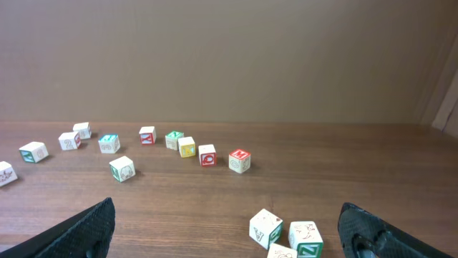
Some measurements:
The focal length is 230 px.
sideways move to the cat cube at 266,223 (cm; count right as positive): 5
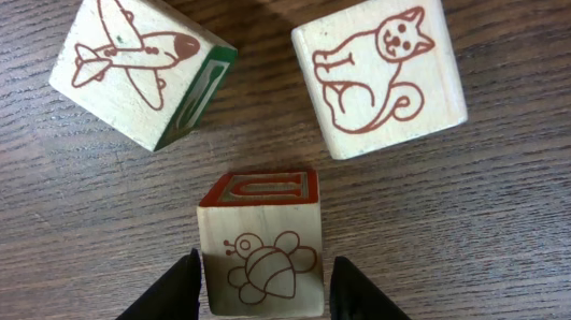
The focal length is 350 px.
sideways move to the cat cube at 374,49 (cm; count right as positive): 2
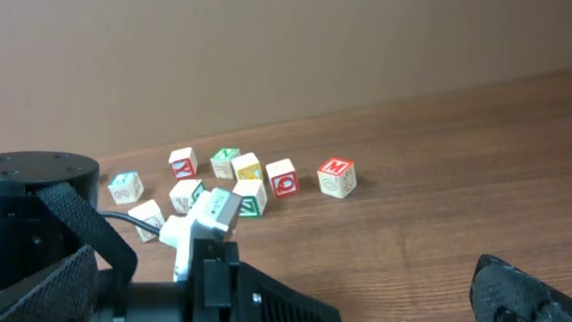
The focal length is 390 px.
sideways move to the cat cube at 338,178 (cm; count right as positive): 6
